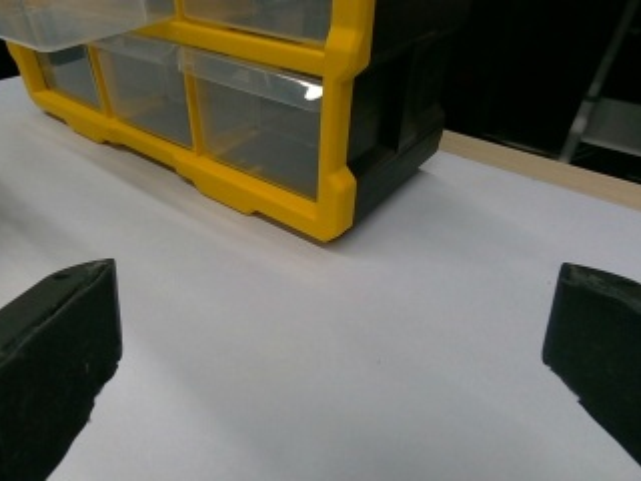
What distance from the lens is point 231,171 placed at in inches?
12.37

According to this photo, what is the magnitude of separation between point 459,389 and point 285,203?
5.94 inches

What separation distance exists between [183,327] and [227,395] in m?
0.05

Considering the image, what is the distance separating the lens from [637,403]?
7.8 cm

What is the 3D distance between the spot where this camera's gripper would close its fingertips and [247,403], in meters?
0.11

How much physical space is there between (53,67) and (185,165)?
20.7 centimetres

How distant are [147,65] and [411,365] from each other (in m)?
0.28

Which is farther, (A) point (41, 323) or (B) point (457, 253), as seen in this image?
(B) point (457, 253)

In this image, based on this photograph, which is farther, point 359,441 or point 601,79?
point 601,79

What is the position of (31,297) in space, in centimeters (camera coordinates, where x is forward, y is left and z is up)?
(6.8, 4.8, -0.9)

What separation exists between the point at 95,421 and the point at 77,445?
0.038ft

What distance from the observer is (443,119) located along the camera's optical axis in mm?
351

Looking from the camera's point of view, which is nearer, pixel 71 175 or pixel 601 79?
pixel 71 175

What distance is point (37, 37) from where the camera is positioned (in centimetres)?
19.9

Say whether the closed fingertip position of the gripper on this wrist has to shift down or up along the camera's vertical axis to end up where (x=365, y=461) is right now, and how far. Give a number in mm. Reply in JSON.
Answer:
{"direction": "down", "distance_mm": 84}

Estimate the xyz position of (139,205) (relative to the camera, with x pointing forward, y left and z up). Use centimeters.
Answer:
(32.0, 13.7, 2.6)

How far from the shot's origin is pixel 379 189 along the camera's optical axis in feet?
0.98

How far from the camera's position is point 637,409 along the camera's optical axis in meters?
0.08

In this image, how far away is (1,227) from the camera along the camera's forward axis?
294 millimetres

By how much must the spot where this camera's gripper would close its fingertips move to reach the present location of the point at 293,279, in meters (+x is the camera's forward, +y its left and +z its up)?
(0.152, 0.017, -0.017)

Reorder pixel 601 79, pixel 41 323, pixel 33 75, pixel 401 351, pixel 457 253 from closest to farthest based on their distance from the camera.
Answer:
1. pixel 41 323
2. pixel 401 351
3. pixel 457 253
4. pixel 33 75
5. pixel 601 79

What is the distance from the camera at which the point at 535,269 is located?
0.28 metres

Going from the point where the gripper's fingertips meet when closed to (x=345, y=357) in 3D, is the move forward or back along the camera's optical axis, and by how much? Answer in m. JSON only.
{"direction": "forward", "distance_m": 0.108}

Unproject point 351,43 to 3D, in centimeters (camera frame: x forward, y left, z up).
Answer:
(20.7, -1.4, 9.3)

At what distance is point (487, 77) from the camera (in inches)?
66.45

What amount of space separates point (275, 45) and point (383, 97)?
74 mm

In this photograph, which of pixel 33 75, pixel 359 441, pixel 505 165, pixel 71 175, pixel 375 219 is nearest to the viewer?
pixel 359 441
